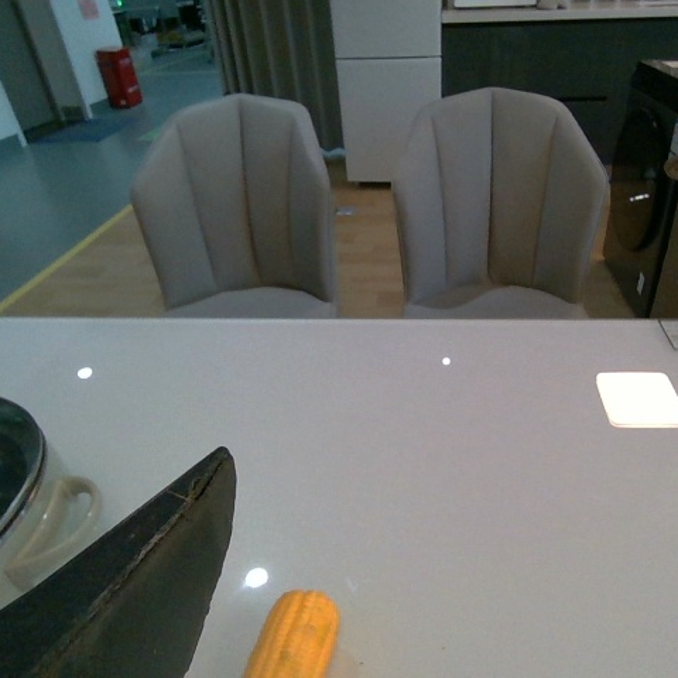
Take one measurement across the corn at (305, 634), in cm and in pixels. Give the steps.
True span ≈ 5.1 cm
Opposite edges: (260, 634), (336, 634)
Apparent span = 336 − 260 = 76 px
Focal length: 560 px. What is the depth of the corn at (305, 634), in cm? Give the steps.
Distance from the camera = focal length × true span ÷ apparent span = 560 × 5.1 ÷ 76 = 37.6 cm
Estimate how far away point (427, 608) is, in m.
0.439
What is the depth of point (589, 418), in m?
0.638
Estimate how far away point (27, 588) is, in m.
0.355
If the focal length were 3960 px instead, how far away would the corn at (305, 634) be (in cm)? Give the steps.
Distance from the camera = focal length × true span ÷ apparent span = 3960 × 5.1 ÷ 76 = 265.7 cm
